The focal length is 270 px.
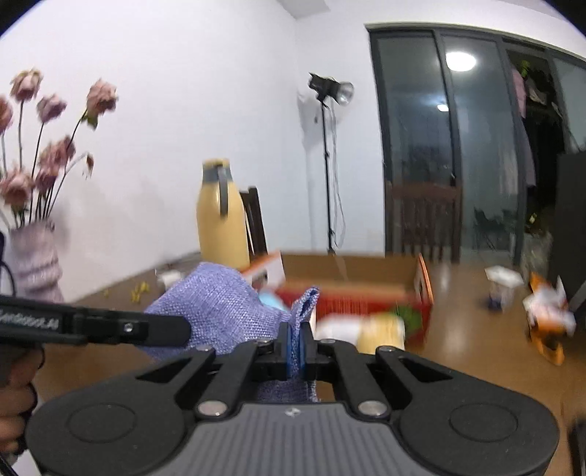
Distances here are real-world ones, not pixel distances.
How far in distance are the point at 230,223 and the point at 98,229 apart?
16.44 inches

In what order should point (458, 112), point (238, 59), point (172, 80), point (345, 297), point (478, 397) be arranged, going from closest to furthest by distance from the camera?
point (478, 397) → point (345, 297) → point (172, 80) → point (238, 59) → point (458, 112)

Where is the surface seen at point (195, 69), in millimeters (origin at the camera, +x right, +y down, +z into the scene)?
(-427, -849, 894)

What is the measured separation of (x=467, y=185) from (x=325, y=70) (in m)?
1.464

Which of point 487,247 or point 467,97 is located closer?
point 467,97

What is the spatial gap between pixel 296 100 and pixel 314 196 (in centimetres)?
80.2

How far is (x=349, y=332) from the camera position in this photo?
12.64 inches

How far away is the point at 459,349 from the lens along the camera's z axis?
32.3cm

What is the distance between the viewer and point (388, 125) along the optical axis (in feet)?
6.037

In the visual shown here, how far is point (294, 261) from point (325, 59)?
2017mm

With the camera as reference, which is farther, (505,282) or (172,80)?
(172,80)

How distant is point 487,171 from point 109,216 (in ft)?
7.741

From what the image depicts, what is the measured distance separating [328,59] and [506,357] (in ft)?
7.591

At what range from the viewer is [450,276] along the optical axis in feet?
1.943

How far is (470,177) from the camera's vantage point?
1.720 meters

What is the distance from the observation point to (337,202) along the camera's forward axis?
2.067 metres

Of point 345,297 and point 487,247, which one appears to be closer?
point 345,297

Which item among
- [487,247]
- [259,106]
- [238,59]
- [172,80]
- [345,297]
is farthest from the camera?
[487,247]

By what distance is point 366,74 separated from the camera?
5.501ft

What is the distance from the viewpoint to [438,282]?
0.562m

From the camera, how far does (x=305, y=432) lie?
0.049m

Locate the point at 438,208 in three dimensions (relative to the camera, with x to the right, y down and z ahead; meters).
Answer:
(0.823, -0.322, 1.373)

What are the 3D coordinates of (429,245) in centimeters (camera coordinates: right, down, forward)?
(82.2, -12.0, 151.3)
